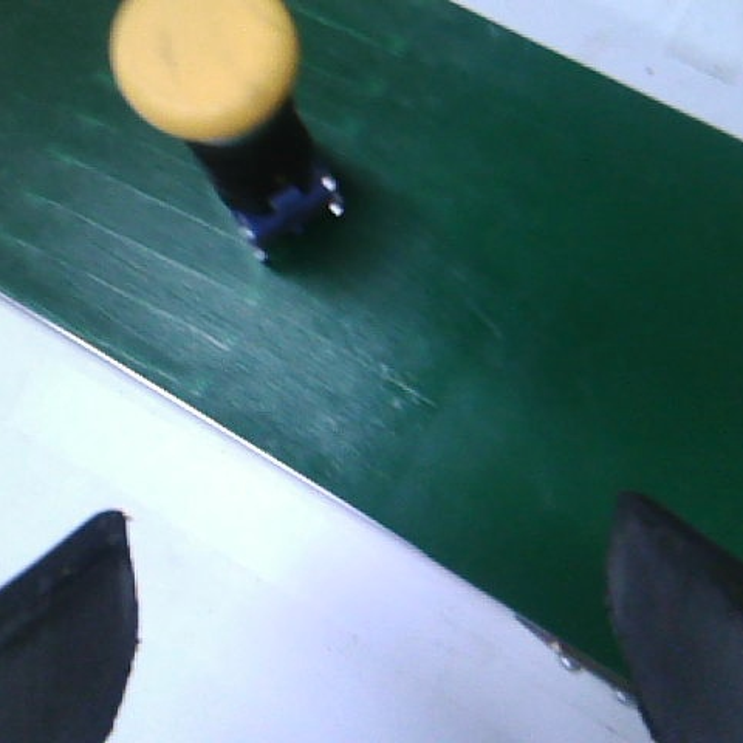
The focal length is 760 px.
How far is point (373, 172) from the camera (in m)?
0.229
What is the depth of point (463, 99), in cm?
23.1
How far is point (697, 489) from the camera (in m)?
0.205
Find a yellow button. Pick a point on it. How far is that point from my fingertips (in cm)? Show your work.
Where the fingertips would meet: pixel (384, 563), depth ≈ 11.7 cm
Yellow button: pixel (206, 68), depth ≈ 15.0 cm
Ahead = object depth - fingertip depth = 15.0 - 11.7 = 3.3 cm
Right of the fingertips ≈ -3.4 cm
Down from the fingertips ≈ -8.8 cm
Straight-line distance = √(ahead² + right² + down²) = √(3.3² + (-3.4)² + (-8.8)²) = 10.0 cm
